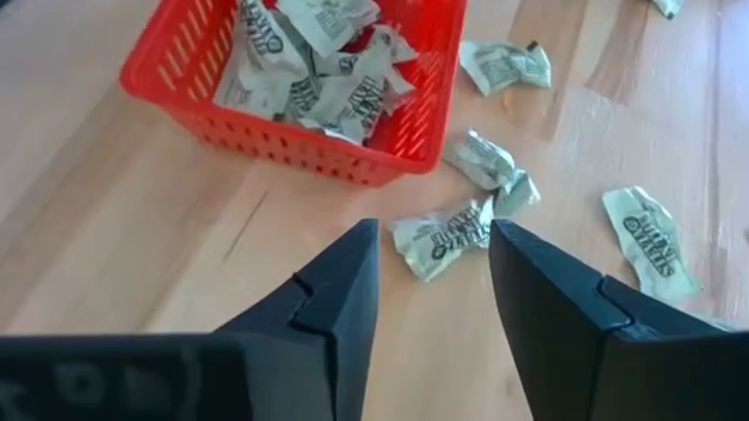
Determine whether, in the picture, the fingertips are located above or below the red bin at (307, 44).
Below.

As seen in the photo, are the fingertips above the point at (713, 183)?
No.

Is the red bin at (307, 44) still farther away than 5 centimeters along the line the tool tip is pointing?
Yes.

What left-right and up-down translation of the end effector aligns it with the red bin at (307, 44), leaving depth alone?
Left by 5.5 centimeters, then up by 3.4 centimeters.

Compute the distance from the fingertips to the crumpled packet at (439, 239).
9.7 centimeters.

